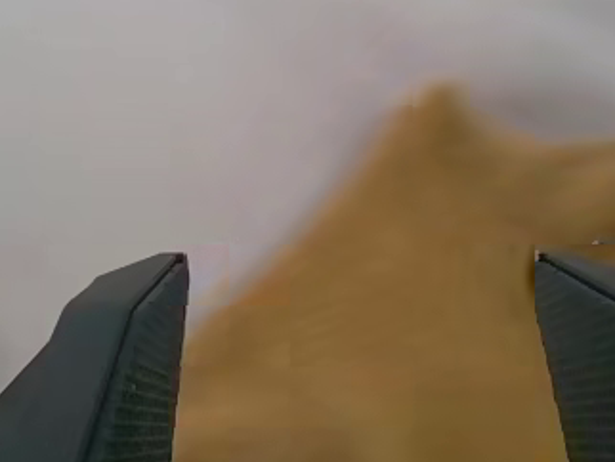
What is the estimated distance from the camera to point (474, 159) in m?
0.206

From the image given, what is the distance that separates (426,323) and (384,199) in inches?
1.43

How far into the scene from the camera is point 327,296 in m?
0.167

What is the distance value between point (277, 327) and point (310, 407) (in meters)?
0.020

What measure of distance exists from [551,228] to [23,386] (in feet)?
0.532

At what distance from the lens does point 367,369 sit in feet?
0.509

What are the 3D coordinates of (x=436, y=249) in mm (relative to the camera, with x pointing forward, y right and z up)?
(185, 31, -4)

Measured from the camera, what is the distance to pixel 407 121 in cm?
20.7

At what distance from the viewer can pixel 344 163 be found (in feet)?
0.642

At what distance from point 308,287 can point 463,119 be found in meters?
0.078

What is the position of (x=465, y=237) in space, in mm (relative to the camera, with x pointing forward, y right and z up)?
(189, 39, -2)

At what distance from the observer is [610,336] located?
8.1 cm

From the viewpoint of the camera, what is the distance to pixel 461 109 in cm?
21.6

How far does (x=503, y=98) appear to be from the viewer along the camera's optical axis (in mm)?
228

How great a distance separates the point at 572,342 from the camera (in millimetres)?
93

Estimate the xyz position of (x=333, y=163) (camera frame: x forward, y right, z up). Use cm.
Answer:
(19.5, 0.7, 1.7)
